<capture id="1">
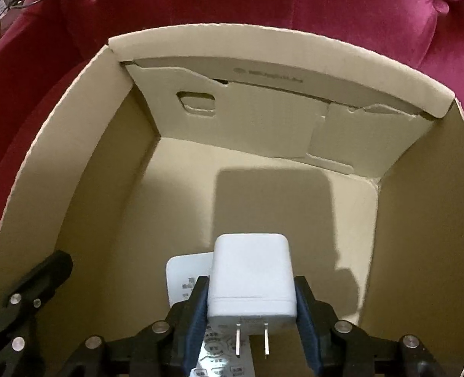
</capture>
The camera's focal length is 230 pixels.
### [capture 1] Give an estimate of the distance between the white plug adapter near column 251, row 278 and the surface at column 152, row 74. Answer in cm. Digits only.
14.5

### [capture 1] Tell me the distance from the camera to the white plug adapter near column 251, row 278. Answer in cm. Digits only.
10.5

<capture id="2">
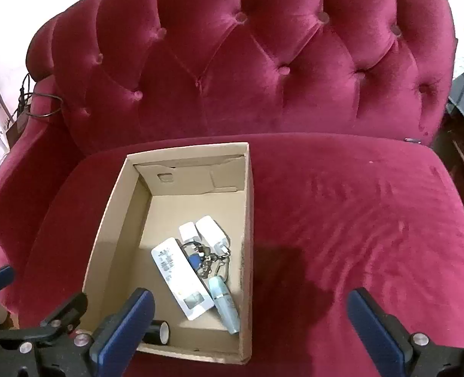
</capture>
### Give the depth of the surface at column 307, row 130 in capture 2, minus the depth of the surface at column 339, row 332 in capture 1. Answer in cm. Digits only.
47.8

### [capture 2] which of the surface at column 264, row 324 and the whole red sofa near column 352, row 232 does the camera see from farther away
whole red sofa near column 352, row 232

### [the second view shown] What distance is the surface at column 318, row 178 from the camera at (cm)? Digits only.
43.6

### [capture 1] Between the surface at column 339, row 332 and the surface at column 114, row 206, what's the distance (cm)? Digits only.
17.4

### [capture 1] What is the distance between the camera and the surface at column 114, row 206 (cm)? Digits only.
17.1

